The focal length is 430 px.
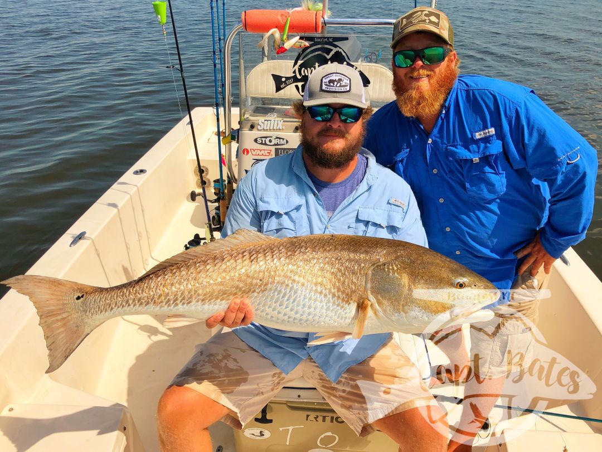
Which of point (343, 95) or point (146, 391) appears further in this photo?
point (146, 391)

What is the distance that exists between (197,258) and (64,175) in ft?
22.0

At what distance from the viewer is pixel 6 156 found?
809 centimetres

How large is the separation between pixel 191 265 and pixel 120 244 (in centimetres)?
172

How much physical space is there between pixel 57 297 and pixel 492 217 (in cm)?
245

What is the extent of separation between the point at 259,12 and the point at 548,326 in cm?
335

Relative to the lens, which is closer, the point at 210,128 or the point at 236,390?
the point at 236,390

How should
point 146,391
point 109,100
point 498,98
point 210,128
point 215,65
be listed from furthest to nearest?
point 109,100 → point 210,128 → point 215,65 → point 146,391 → point 498,98

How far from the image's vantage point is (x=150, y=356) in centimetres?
340

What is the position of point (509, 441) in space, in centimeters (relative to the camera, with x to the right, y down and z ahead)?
(113, 117, 230)

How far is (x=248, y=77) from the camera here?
382cm

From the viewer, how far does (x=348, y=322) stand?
6.89 feet

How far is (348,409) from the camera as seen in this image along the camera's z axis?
2271 mm

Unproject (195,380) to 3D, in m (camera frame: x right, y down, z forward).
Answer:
(-0.56, 0.82, 2.25)

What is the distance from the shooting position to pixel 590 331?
2863 millimetres

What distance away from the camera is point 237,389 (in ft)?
7.52

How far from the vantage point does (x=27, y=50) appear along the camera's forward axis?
13930 millimetres

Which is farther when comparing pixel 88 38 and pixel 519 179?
pixel 88 38

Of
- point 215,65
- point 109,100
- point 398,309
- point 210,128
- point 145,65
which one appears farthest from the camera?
point 145,65

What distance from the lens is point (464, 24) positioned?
18547mm

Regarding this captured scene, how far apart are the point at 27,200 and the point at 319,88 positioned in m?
6.40

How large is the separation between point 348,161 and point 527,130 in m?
1.02

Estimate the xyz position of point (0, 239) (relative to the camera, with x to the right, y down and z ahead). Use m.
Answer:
(-4.28, 0.20, 6.05)
